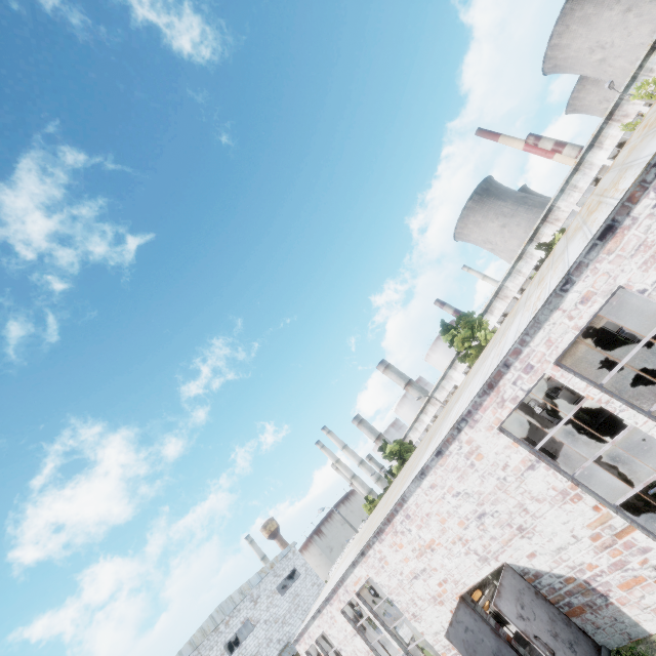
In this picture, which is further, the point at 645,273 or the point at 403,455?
the point at 403,455

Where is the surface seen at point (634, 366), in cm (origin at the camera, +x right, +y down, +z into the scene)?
(1387, 174, 1482)

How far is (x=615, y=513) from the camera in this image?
6301 mm

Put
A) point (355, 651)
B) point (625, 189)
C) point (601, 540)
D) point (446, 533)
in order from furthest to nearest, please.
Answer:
1. point (355, 651)
2. point (446, 533)
3. point (601, 540)
4. point (625, 189)

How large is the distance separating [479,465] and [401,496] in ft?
8.65

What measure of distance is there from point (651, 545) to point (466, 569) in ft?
14.5

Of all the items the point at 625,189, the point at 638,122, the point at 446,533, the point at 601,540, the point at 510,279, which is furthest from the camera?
the point at 510,279

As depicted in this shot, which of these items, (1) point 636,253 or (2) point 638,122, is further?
(2) point 638,122

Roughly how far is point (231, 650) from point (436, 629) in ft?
176

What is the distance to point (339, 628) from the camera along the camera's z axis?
46.3ft

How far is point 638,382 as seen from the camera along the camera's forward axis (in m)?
14.7

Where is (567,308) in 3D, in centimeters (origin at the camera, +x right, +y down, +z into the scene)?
(431, -36, 590)

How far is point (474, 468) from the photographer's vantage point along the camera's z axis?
7961 millimetres

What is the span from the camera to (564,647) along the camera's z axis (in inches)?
273

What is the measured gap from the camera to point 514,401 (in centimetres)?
693

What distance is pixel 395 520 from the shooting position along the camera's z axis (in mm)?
10180

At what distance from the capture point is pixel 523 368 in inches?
262

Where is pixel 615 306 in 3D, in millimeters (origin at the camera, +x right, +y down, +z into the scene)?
(21544, -1575, 24578)

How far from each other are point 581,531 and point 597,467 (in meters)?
3.06

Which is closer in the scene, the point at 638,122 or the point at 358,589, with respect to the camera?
the point at 358,589

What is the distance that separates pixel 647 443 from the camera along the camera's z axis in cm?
1084

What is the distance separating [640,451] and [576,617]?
6.45m

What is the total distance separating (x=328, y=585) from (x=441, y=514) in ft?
39.2
